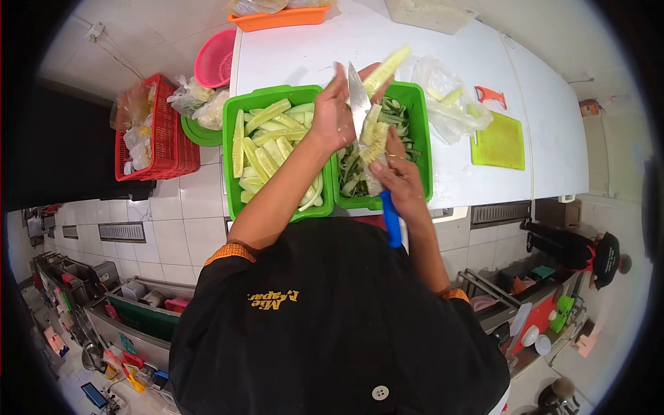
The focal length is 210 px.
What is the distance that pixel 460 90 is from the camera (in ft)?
1.746

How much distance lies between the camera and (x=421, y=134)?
1.525 feet

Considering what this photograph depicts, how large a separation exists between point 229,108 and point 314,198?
29.5 centimetres

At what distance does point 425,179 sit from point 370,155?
258 millimetres

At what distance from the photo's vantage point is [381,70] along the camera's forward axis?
10.92 inches

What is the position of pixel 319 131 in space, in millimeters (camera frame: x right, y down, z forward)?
(-22, -116, 300)

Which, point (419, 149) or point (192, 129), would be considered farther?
point (192, 129)

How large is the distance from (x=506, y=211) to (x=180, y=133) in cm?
290.8

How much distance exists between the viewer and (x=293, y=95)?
43.4cm

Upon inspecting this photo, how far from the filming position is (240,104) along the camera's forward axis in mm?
426

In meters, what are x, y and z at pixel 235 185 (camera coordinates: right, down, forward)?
(-0.234, -0.057, 0.464)

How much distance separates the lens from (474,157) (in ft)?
1.864

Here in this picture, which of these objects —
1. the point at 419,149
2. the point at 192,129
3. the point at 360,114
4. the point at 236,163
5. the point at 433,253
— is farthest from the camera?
the point at 192,129

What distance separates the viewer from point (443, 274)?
0.365 metres

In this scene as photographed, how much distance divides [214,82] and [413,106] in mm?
848

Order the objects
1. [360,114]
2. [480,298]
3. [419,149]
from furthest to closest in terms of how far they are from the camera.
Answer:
[480,298] > [419,149] > [360,114]

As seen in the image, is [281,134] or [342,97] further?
[281,134]

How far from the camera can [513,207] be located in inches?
66.88

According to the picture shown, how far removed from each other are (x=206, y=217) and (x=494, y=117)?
71.84 inches

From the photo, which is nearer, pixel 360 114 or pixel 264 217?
pixel 360 114

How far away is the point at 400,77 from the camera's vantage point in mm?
517

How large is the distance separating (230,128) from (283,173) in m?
0.235

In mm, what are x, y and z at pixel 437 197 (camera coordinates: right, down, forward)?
(306, -36, 581)
